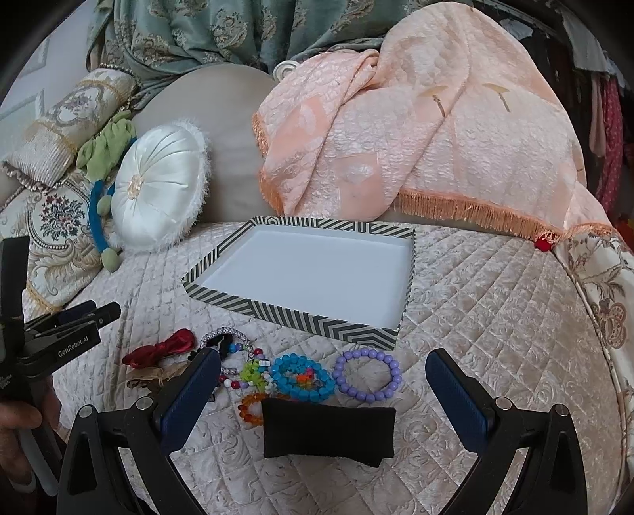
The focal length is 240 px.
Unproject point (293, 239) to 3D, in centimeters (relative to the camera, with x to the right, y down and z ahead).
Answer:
(-5.1, -8.2, 47.1)

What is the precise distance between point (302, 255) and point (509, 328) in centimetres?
34.3

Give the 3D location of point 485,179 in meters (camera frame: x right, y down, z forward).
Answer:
(0.328, -0.202, 0.371)

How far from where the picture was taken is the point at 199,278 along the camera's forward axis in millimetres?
383

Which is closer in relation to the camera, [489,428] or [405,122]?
[489,428]

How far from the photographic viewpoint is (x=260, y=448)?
7.00 inches

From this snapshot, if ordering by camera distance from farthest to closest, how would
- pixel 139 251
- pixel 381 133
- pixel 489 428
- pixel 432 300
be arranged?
1. pixel 139 251
2. pixel 381 133
3. pixel 432 300
4. pixel 489 428

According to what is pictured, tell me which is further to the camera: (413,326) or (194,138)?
(194,138)

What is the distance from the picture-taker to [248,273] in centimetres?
39.8

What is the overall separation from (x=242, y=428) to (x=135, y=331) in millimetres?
267

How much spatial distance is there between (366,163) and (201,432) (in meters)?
0.499

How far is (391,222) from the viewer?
0.499m

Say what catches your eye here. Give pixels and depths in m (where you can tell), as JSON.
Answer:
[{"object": "striped tray", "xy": [293, 317], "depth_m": 0.277}, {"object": "purple bead bracelet", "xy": [367, 374]}, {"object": "blue bead bracelet", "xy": [302, 378]}, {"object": "black cushion", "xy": [328, 432], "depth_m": 0.165}, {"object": "quilted bed", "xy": [495, 317], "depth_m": 0.264}]

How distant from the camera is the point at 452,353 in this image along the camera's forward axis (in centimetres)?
23.7

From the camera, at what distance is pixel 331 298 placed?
329mm

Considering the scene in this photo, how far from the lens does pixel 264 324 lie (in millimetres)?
309

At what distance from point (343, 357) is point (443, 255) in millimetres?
262

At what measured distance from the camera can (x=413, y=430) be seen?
0.581ft
